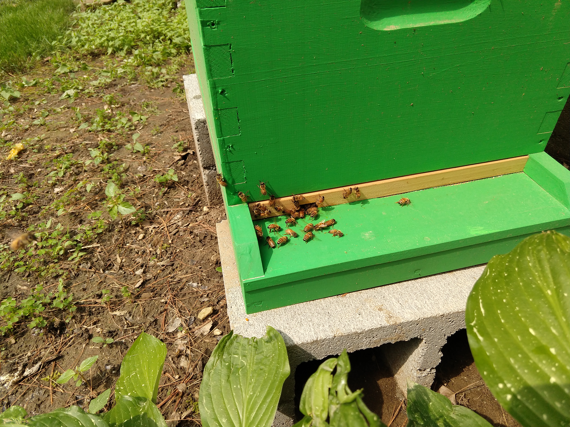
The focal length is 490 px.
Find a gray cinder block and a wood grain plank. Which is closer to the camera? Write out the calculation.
Gray cinder block: at (202, 140), depth: about 77.1 cm
Wood grain plank: at (406, 183), depth: about 58.0 cm
Comparison: 58.0 < 77.1
Closer: wood grain plank
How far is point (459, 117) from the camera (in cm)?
53.7
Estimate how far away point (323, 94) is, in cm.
48.0
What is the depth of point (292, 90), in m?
0.470
